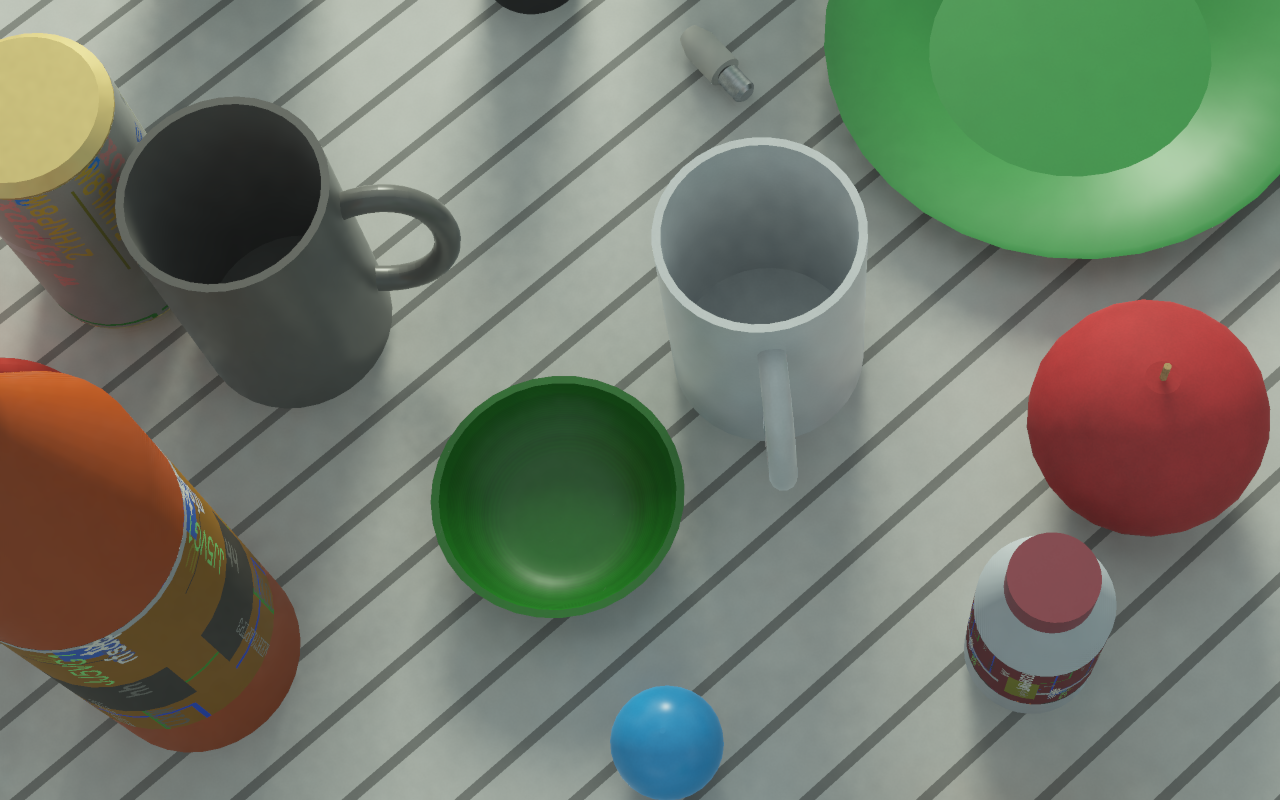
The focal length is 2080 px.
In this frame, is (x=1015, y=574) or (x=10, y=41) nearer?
(x=1015, y=574)

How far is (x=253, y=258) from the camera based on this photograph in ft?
2.723

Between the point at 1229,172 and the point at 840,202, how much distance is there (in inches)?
6.83

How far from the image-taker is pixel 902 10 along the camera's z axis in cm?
84.0

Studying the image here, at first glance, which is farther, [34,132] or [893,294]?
[893,294]

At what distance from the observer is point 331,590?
78.1cm

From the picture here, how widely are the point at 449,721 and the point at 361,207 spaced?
0.189 m

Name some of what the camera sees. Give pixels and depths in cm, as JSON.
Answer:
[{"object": "bowl", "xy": [557, 496], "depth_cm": 78.3}, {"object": "ball", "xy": [671, 752], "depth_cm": 70.9}]

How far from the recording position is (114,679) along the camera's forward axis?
66.0 cm

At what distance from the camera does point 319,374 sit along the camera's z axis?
30.96 inches

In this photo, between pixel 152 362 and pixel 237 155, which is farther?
pixel 152 362

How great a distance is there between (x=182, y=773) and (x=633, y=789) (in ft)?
0.544

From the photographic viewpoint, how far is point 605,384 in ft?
2.536

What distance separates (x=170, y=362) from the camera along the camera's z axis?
82.1 cm

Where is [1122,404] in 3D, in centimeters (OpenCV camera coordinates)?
(16.3, 0.2, 70.2)

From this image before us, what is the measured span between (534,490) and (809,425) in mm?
106

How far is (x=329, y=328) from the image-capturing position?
2.502 feet

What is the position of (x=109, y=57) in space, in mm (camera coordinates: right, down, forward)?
(-223, -144, 875)
